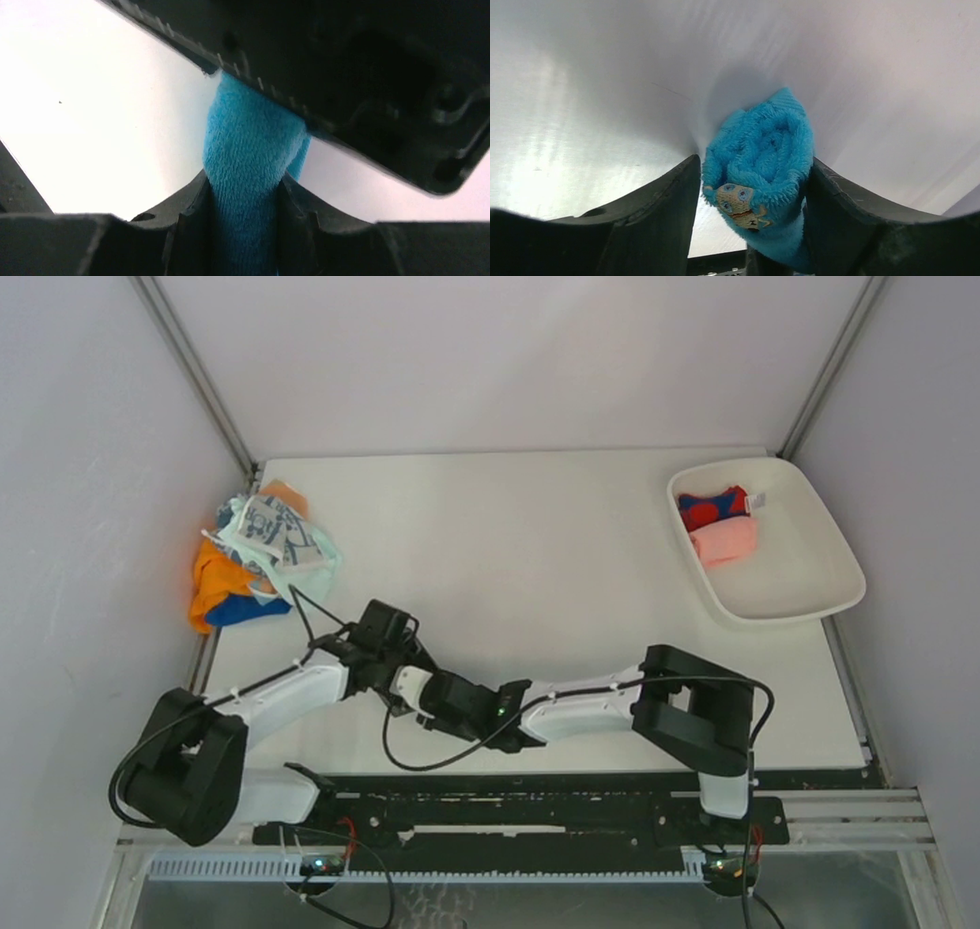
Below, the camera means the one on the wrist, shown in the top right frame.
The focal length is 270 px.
lateral correction for the blue towel at (762,151) (cm; count right as positive) = 0.6
